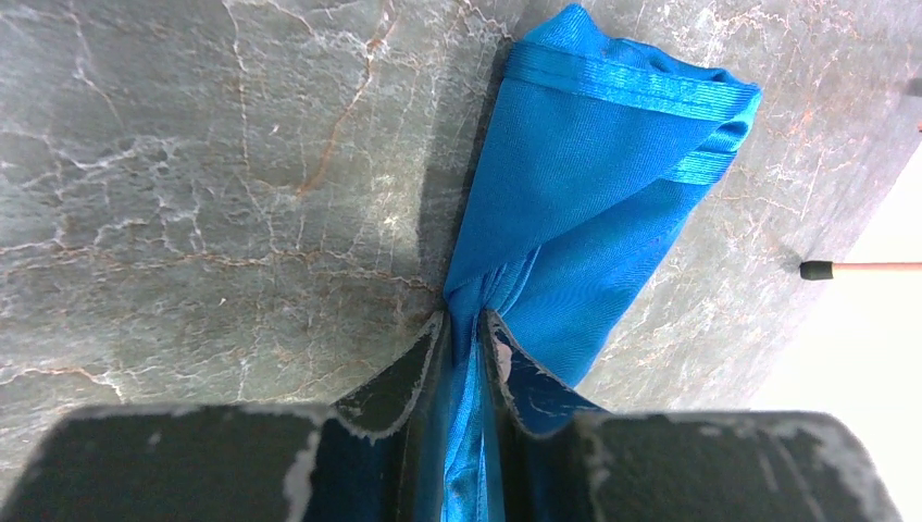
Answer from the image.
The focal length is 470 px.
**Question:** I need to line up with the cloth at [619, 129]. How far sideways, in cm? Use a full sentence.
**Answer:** I need to move sideways to line up with the cloth at [619, 129], and the move is 4.3 centimeters to the right.

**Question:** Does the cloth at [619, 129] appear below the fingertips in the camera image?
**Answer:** No.

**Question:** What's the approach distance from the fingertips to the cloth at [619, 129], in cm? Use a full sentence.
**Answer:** Looking down the gripper's axis, the fingertips are behind the cloth at [619, 129] by 2.7 centimeters.

